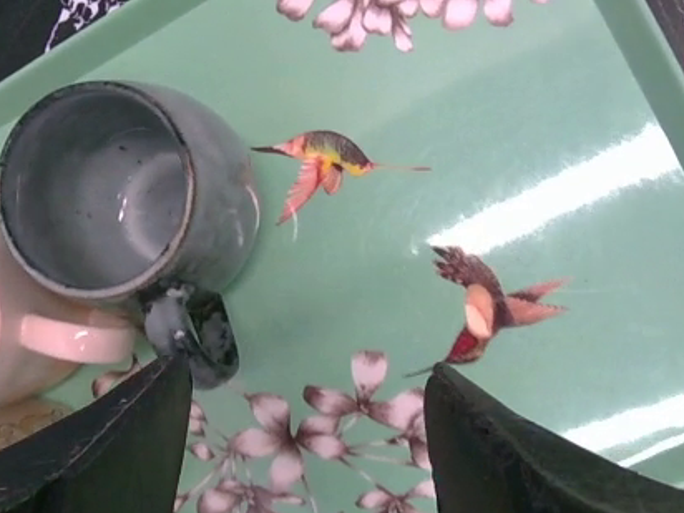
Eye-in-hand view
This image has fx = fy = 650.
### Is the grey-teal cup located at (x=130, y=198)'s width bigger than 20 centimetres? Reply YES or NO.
NO

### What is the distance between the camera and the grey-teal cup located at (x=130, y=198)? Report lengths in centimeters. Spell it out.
thirty-two centimetres

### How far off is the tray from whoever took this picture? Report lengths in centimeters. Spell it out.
twenty-nine centimetres

